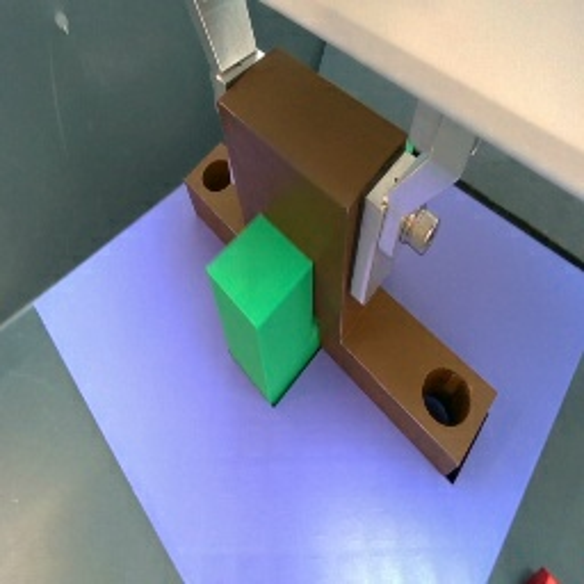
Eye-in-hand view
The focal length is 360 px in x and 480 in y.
Prompt: How far does the board @ (183, 434) lie from the point of view of this shot?
Response: 165 millimeters

Prompt: Estimate, in the real 3D scene, the distance from the point at (487, 418) to the board @ (183, 434).
Response: 142 millimeters

Prompt: Looking at this photo, is the point at (439, 539) farther from the camera than the point at (153, 201)? Yes or no?
Response: no

Prompt: Which is the far one, the point at (147, 411) or the point at (233, 302)?
Response: the point at (147, 411)

